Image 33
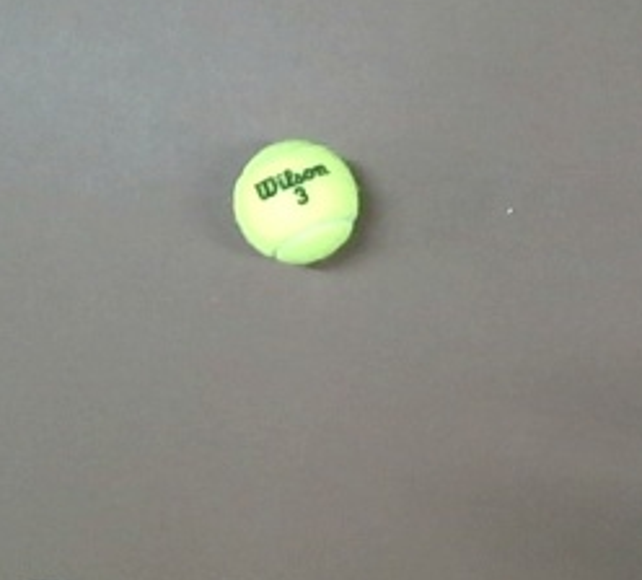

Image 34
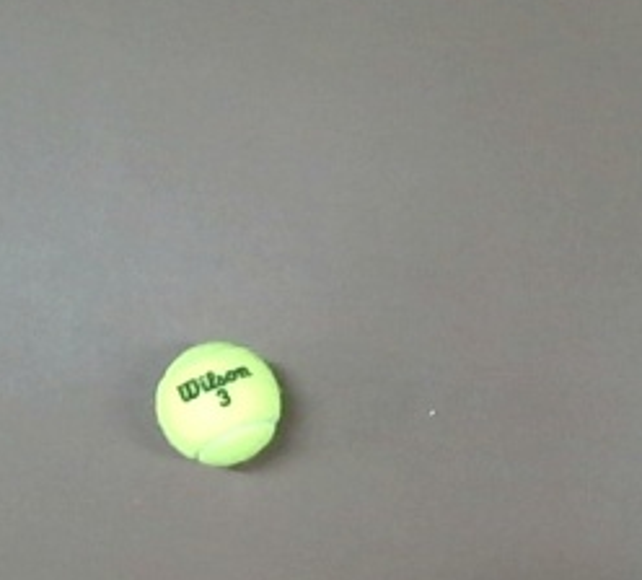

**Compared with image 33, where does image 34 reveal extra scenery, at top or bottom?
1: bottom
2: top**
2

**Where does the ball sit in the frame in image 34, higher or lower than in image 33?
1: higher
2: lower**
2

